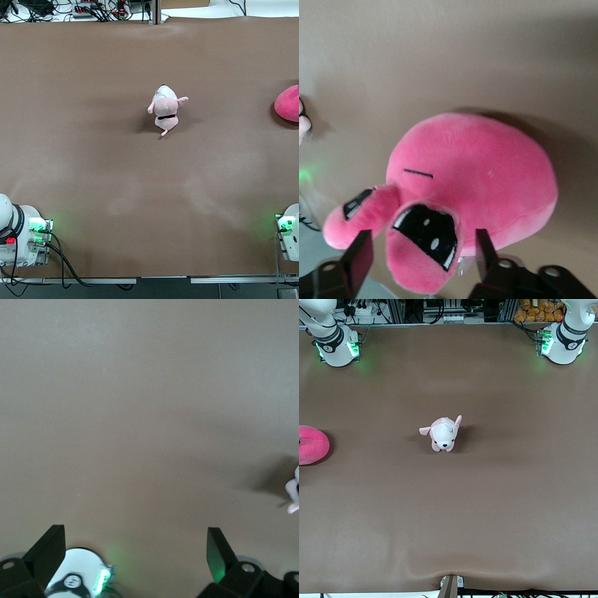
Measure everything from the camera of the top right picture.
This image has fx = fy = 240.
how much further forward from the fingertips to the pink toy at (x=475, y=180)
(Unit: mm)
44mm
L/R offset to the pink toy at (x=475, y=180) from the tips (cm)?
4.1cm right
